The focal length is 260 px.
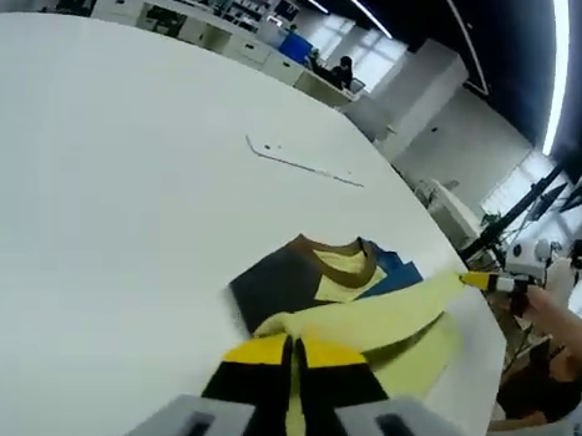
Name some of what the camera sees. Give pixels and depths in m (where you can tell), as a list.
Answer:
- brown collar (329,252): 0.300 m
- tabletop (42,183)
- shirt (360,308)

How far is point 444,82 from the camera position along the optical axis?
330.2 centimetres

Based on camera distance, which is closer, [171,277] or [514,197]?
[171,277]

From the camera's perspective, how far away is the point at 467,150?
3.849 metres

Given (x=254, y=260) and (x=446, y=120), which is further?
(x=446, y=120)

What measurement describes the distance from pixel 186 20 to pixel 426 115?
4274 mm

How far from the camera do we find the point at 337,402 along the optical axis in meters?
0.064

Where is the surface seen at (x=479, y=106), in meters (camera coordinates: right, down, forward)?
(3.518, -2.134, 3.673)

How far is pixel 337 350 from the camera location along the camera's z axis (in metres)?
0.099

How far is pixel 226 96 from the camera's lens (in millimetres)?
476

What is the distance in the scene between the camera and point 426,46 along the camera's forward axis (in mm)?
3308

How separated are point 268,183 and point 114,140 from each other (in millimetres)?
200

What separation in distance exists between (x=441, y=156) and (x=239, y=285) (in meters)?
5.011

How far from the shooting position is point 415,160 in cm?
451.6

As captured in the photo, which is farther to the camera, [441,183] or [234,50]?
[441,183]

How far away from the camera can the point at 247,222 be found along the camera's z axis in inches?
10.55

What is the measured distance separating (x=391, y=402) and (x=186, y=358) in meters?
0.134

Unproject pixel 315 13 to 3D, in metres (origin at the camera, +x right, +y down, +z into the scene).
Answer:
(0.686, -5.706, 5.649)
